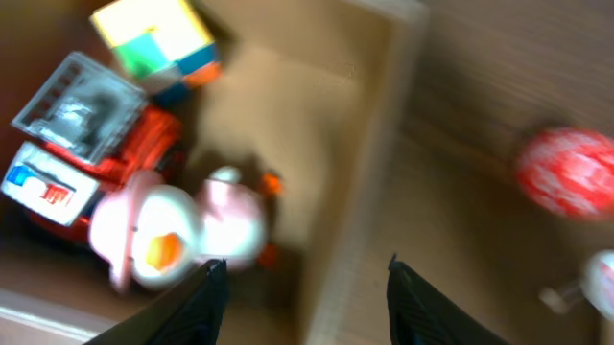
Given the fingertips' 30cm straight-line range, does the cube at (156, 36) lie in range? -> yes
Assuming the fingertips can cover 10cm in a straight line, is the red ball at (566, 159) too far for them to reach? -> yes
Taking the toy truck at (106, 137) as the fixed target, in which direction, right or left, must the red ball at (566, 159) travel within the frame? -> left
